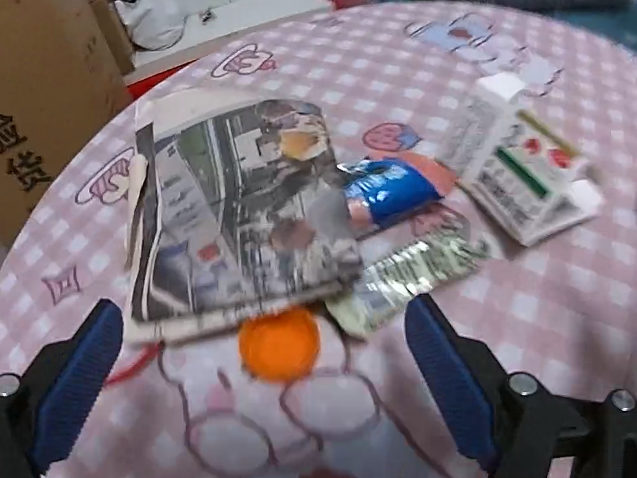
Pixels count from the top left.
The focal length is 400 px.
**Which side of the photo is the silver-green wrapper @ (415,274) on, right or left?
(A) left
(B) right**
B

**After rotating the image a quarter turn to the right, would the orange cap @ (280,340) sit above or below the silver-green wrapper @ (415,274)?
(A) above
(B) below**
A

**If a detector's box for the blue wrapper @ (386,188) landed squarely on the orange cap @ (280,340), is the box displaced to the right or left of where it belongs?
(A) right
(B) left**
B

**Ranked by vertical place in the image, with rank 1 nearest the top edge, which of the blue wrapper @ (386,188) or the orange cap @ (280,340) has the lower-numbered rank?
(A) the orange cap
(B) the blue wrapper**
B

